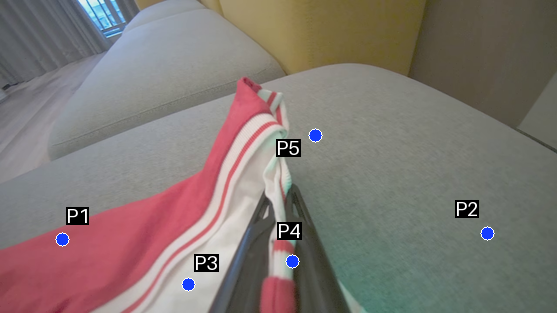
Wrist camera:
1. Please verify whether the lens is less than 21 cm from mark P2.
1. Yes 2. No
1
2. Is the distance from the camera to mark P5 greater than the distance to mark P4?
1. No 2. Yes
2
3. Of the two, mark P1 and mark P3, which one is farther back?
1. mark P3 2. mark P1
2
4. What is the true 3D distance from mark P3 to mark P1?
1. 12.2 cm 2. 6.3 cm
1
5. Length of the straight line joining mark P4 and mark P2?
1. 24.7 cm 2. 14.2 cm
2
